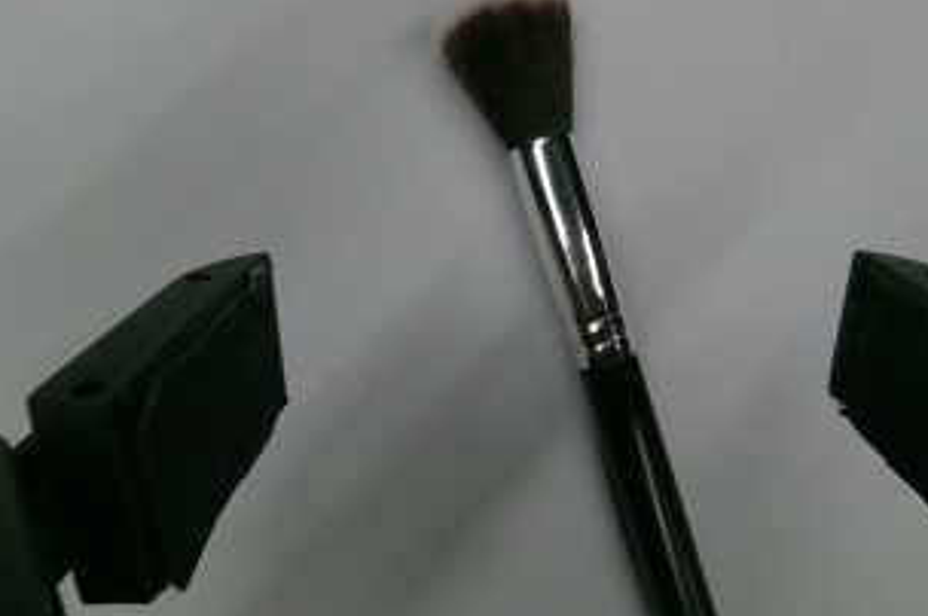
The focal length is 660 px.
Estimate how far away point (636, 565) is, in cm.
13.5
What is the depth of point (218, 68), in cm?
13.1
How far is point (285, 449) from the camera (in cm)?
12.7
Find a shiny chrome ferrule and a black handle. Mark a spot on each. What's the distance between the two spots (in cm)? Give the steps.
Shiny chrome ferrule: at (551, 181), depth ≈ 13.1 cm
Black handle: at (642, 486), depth ≈ 12.9 cm
Offset across the image ≈ 6.3 cm
Depth offset = 13.1 − 12.9 = 0.2 cm
Distance = √(offset across the image² + depth offset²) = √(6.3² + 0.2²) = 6.3 cm
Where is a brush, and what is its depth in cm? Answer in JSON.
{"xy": [508, 35], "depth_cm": 12.8}
